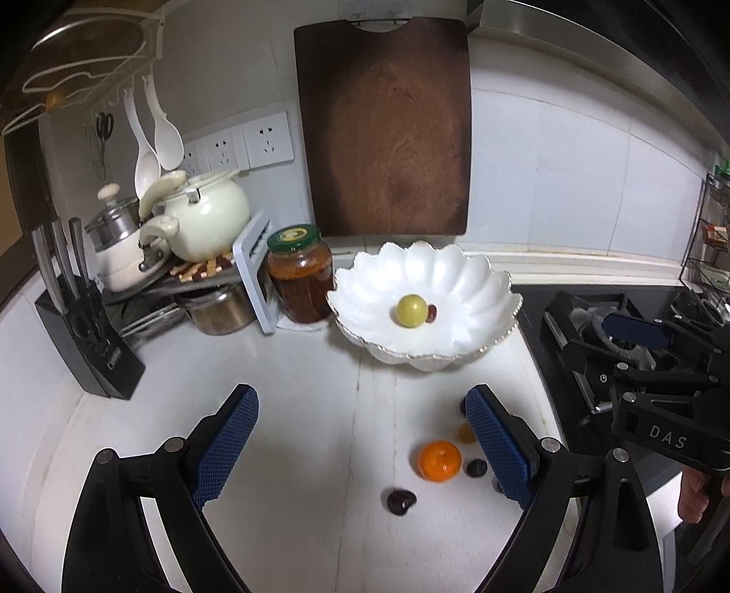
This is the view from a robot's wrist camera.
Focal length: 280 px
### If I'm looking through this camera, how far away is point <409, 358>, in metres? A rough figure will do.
0.31

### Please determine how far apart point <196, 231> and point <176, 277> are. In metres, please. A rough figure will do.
0.09

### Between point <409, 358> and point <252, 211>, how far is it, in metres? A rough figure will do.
0.41

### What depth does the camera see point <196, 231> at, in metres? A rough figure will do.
0.35

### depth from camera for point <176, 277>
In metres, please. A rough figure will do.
0.38

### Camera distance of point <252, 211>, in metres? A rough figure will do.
0.50

